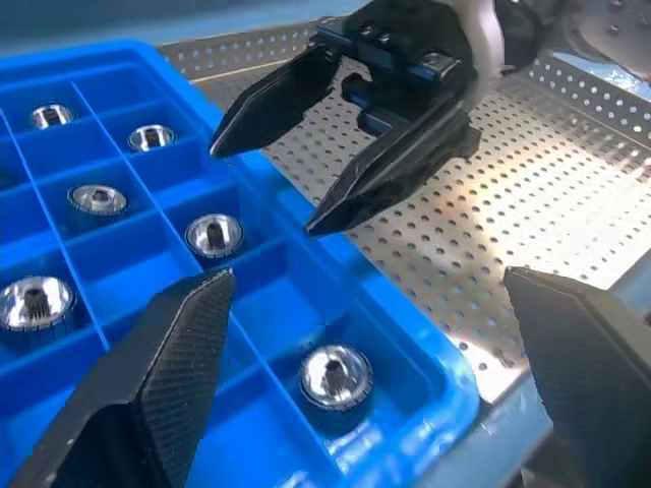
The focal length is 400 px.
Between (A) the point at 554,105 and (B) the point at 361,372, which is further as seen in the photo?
(A) the point at 554,105

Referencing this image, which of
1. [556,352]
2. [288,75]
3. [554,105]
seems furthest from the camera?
[554,105]

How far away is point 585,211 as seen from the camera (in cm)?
33.6

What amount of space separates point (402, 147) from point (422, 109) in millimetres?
30

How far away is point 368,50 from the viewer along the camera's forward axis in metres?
0.166

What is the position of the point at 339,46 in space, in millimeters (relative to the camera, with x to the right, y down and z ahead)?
(6, -89, 176)

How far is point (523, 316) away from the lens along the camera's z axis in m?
0.096

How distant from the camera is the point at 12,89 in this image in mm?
276

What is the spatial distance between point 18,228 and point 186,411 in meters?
0.233

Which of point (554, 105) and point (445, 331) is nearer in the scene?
point (445, 331)

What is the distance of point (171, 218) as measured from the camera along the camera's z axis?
236mm

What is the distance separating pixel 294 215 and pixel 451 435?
0.130 metres

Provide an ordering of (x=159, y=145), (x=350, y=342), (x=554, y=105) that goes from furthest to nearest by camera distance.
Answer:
1. (x=554, y=105)
2. (x=159, y=145)
3. (x=350, y=342)

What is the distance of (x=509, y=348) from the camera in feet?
0.760

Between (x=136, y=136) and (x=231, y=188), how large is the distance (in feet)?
0.315

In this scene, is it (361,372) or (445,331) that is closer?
(361,372)

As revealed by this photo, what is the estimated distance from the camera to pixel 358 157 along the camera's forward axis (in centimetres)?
15.0

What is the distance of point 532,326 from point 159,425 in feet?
0.263

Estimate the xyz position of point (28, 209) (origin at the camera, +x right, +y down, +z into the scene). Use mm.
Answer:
(-178, -22, 235)

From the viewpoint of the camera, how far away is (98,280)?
0.227 m

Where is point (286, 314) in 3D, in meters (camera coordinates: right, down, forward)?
(-0.023, 0.039, 0.227)

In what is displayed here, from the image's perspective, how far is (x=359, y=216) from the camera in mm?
153

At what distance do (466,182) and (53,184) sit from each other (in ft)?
1.003
